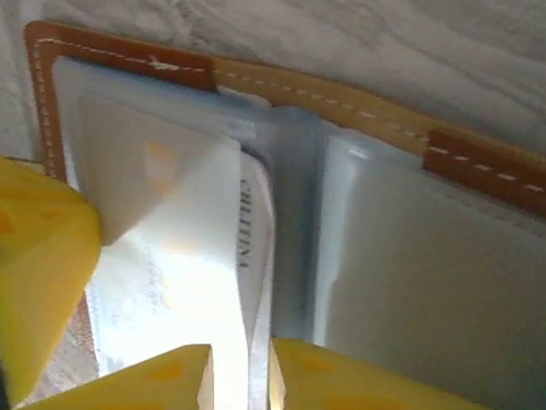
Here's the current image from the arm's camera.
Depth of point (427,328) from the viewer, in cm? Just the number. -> 8.8
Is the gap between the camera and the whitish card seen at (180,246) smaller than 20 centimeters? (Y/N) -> Y.
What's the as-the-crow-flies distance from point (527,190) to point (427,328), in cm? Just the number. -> 2.8
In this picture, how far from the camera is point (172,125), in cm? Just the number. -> 9.9
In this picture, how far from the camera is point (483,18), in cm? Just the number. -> 6.9
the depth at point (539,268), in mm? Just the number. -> 75
